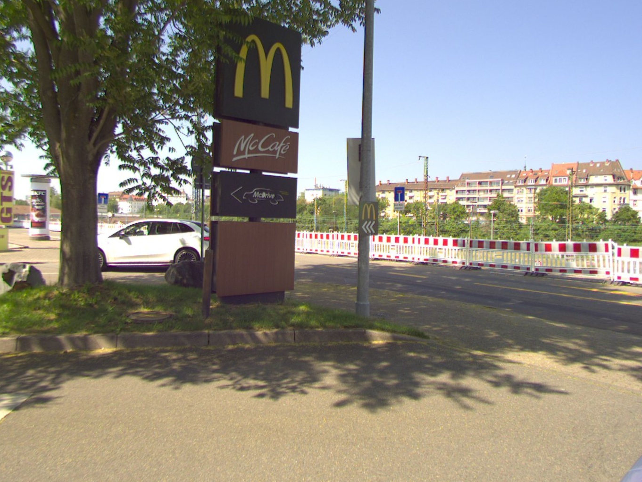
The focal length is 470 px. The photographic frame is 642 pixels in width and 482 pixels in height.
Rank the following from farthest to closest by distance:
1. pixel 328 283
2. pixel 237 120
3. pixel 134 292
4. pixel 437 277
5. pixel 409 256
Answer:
pixel 409 256, pixel 437 277, pixel 328 283, pixel 237 120, pixel 134 292

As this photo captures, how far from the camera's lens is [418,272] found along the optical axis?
1535 centimetres

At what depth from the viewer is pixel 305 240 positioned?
23.0m

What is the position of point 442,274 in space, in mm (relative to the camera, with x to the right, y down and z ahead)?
(3726, 979, 14843)

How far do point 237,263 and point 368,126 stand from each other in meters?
2.81

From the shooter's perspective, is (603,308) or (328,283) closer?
(603,308)

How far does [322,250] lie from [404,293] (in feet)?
38.3

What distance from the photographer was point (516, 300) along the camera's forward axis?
10.7 meters

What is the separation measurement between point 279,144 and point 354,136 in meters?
1.22

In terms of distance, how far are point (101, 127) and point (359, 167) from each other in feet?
13.0

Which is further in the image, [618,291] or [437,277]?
[437,277]

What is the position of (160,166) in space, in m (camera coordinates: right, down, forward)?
(-2.67, -1.18, 7.54)

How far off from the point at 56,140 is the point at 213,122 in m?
2.26

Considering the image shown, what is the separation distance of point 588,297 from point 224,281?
8.52 m

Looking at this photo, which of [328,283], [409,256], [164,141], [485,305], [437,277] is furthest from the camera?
[409,256]

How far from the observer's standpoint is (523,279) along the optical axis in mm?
13798

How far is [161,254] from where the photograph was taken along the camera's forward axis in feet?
48.4

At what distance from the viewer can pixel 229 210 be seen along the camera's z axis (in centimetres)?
692

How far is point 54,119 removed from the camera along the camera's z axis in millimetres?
6387

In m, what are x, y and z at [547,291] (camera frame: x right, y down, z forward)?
(5.42, 1.16, 11.78)

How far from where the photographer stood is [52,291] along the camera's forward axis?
6.45 metres

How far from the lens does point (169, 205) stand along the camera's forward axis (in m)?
8.27

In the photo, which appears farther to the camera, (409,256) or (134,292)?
(409,256)
